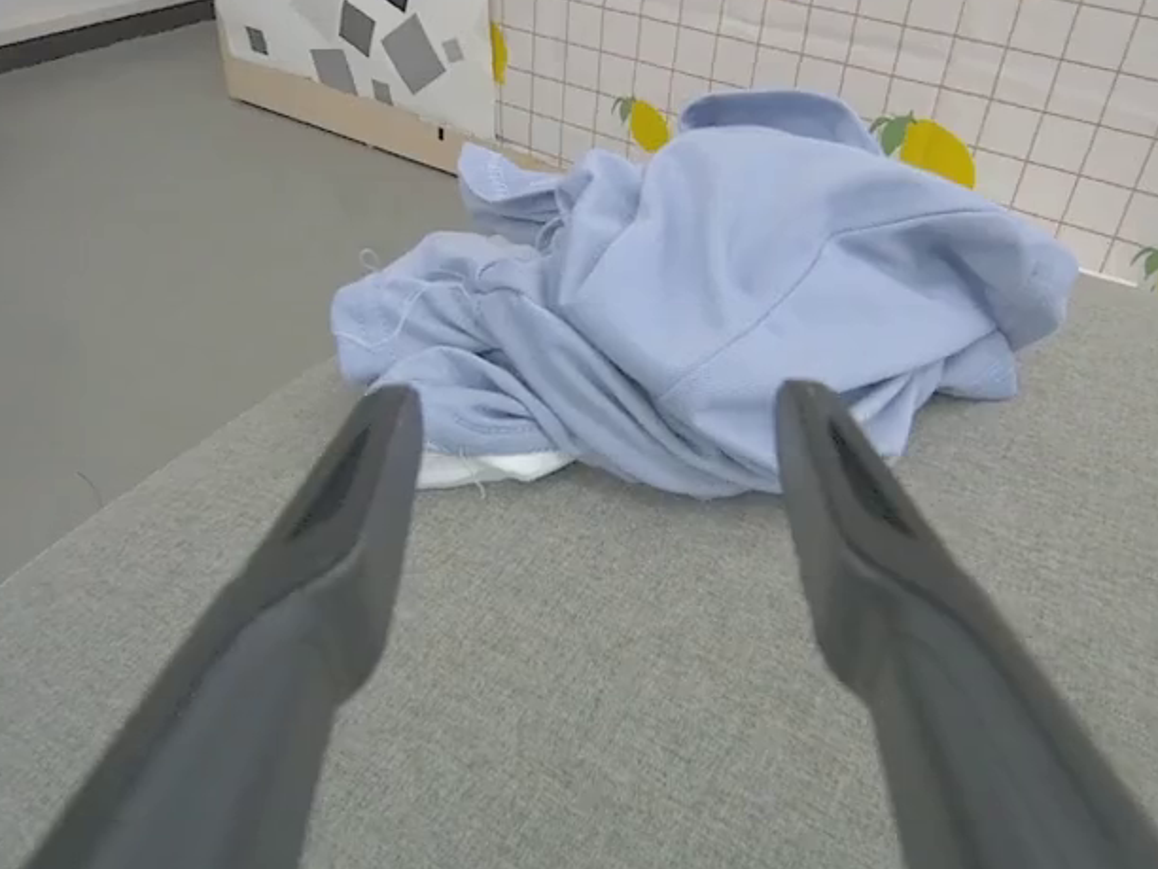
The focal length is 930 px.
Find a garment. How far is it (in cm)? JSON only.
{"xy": [719, 269], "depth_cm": 29.8}
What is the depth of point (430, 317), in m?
0.318
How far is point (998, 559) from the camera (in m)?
0.282
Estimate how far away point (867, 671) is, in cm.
9.1
